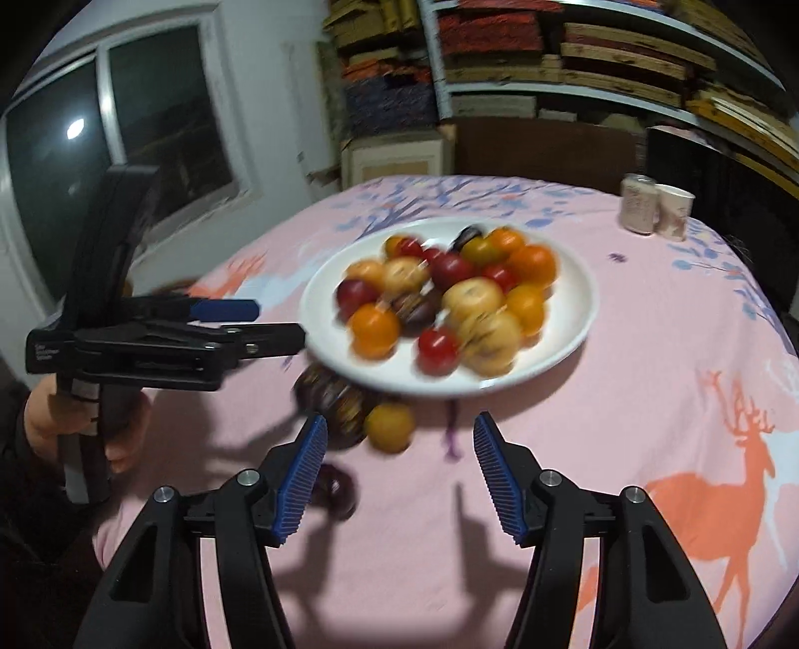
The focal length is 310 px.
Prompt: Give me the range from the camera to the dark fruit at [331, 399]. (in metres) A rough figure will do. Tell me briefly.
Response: The camera is separated from the dark fruit at [331, 399] by 0.18 metres.

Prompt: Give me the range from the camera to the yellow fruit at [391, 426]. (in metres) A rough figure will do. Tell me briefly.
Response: The camera is separated from the yellow fruit at [391, 426] by 0.17 metres.

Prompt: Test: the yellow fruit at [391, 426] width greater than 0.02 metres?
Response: yep

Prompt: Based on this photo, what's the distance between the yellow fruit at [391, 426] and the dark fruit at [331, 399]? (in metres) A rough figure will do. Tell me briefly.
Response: From the yellow fruit at [391, 426] to the dark fruit at [331, 399] it is 0.04 metres.

